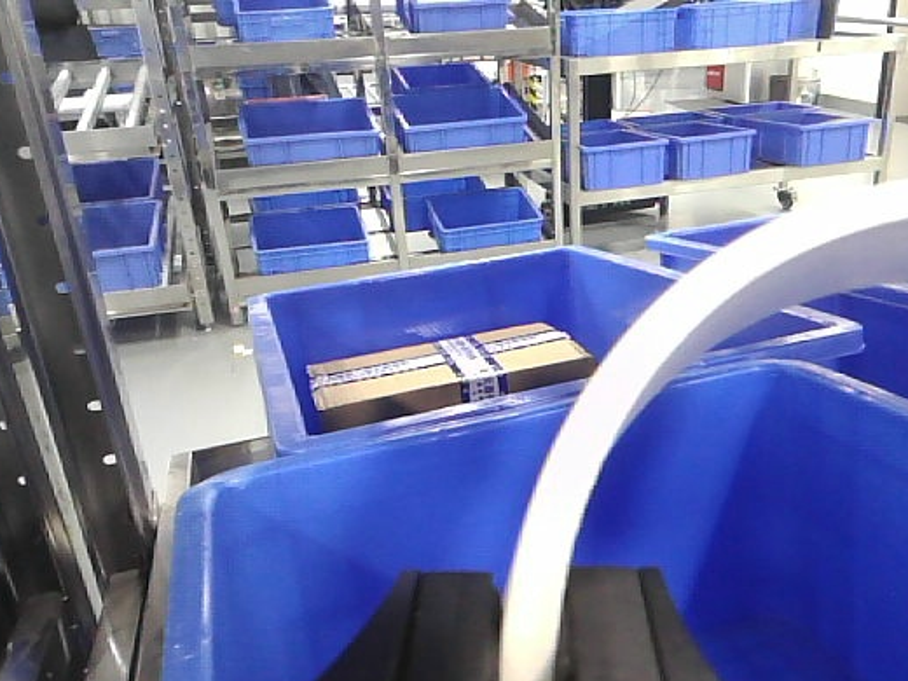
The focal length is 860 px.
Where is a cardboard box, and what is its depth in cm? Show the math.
Pixel: (425, 376)
Edge pixels: (315, 399), (582, 347)
Size in pixels = √((582 - 315)² + (399 - 347)²) = 272 px
Physical size ≈ 24.3 cm
Depth = focal length · physical size / size in pixels = 860 · 24.3 / 272 = 76.8 cm
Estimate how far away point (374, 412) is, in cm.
71.6
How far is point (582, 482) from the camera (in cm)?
10.9
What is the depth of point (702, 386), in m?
0.463
